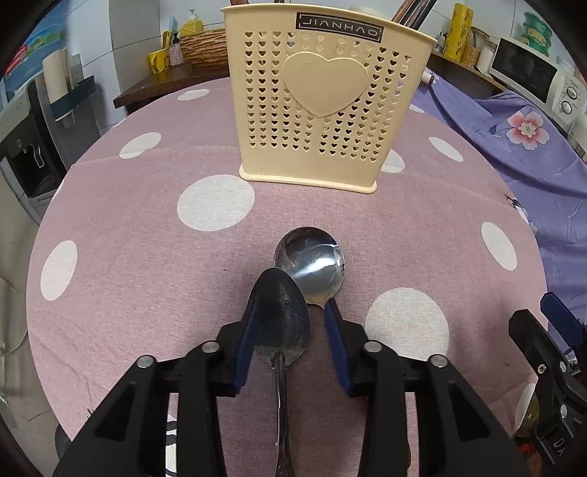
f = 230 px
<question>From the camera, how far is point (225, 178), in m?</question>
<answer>0.203 m</answer>
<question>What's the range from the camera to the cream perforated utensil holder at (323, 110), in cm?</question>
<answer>13.9 cm</answer>
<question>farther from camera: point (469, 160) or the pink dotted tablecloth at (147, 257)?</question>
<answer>point (469, 160)</answer>
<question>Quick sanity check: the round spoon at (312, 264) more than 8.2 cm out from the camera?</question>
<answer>yes</answer>
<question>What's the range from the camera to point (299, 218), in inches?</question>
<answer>7.1 in</answer>
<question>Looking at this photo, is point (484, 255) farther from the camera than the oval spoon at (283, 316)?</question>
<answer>yes</answer>
